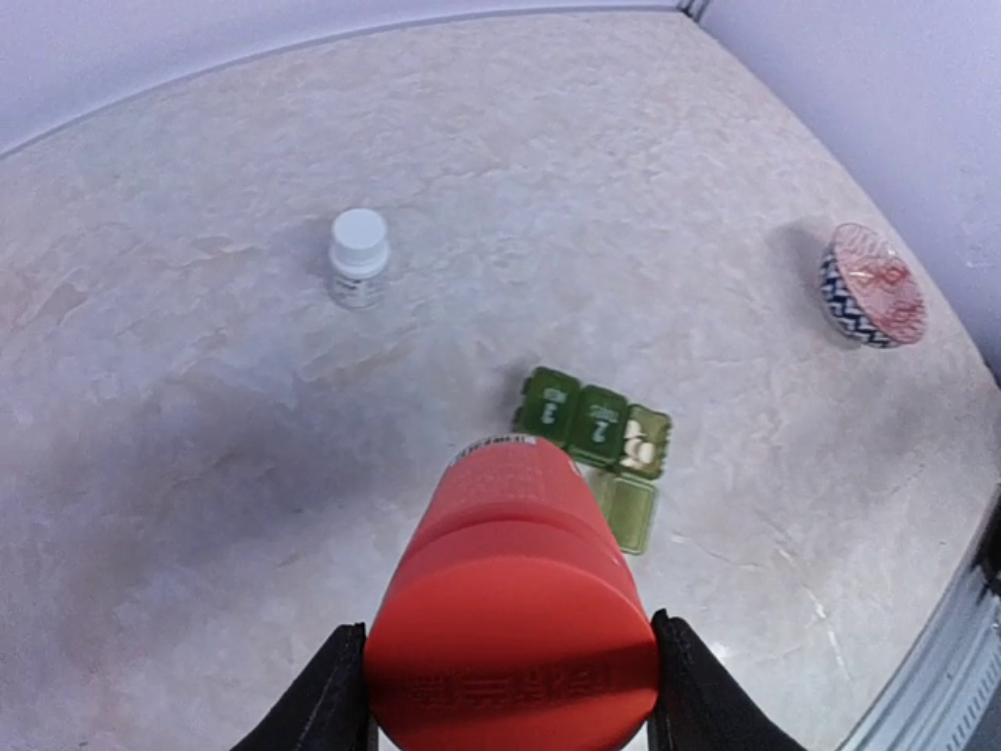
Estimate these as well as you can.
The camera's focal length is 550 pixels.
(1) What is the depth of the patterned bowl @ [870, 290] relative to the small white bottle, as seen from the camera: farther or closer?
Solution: farther
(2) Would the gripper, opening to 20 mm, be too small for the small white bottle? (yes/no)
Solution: yes
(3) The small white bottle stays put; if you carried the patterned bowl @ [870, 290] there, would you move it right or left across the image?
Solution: left
